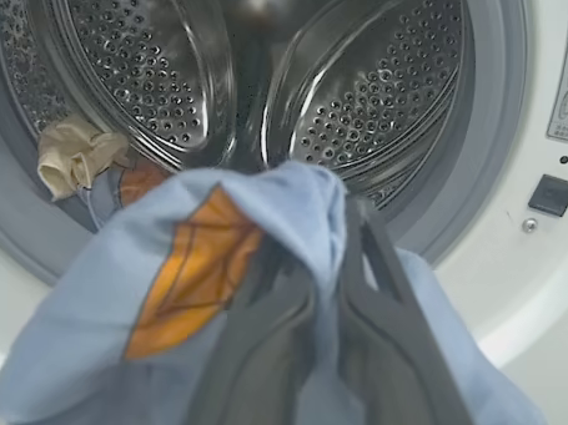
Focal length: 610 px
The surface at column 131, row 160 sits 47.3 cm from the camera.
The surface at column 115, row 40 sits 43.0 cm from the camera.
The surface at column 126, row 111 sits 45.8 cm from the camera.
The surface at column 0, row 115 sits 40.5 cm from the camera.
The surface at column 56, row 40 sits 41.8 cm from the camera.
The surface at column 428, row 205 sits 36.3 cm from the camera.
